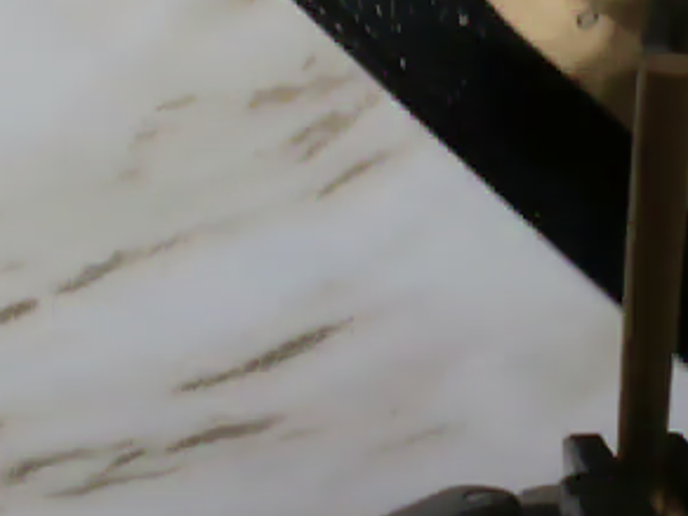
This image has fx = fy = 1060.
Operator: Find the distance between the spot at pixel column 550, row 366 and the camera.
Options: 96.1 cm | 149.7 cm | 61.7 cm | 39.6 cm
Robot: 39.6 cm
Operator: I'd like the distance from the camera to the spot at pixel column 281, row 434.
Options: 41.3 cm | 59.1 cm | 28.8 cm
Robot: 41.3 cm
Operator: Need depth of the spot at pixel column 538, row 194 from the camera.
Options: 34.8 cm | 17.7 cm
Robot: 34.8 cm
Operator: Work out how far the spot at pixel column 526, row 182 is from the camera's viewpoint.
Options: 34.8 cm | 6.0 cm | 10.8 cm | 19.4 cm
Robot: 34.8 cm
Operator: Give an estimate of the distance between the spot at pixel column 526, row 182 and the spot at pixel column 550, row 366.
Options: 15.9 cm | 57.8 cm | 8.3 cm | 30.3 cm
Robot: 8.3 cm
Operator: How far is the spot at pixel column 109, row 104 from where the picture was taken?
Options: 54.7 cm | 26.4 cm | 38.0 cm
Robot: 38.0 cm
Operator: Guess how far the spot at pixel column 368, row 20 is from the lens.
Options: 55.9 cm | 34.6 cm
Robot: 34.6 cm
Operator: The spot at pixel column 368, row 20 is how far from the spot at pixel column 281, row 434?
Options: 16.3 cm | 7.5 cm | 35.2 cm
Robot: 16.3 cm
